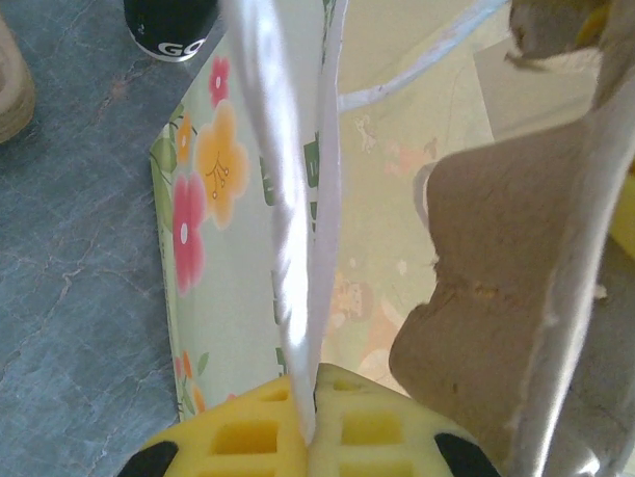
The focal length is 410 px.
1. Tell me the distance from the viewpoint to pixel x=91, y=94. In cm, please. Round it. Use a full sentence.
Looking through the camera, pixel x=91, y=94 is about 31cm away.
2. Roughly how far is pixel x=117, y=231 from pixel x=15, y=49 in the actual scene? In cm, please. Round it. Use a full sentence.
As the crow flies, pixel x=117, y=231 to pixel x=15, y=49 is 13cm.
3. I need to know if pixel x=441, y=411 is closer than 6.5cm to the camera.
Nope
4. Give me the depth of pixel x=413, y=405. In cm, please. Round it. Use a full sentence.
From the viewpoint of this photo, pixel x=413, y=405 is 7cm away.
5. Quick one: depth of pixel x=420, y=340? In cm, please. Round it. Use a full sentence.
The z-distance from the camera to pixel x=420, y=340 is 10cm.
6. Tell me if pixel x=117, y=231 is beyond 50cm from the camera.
Nope
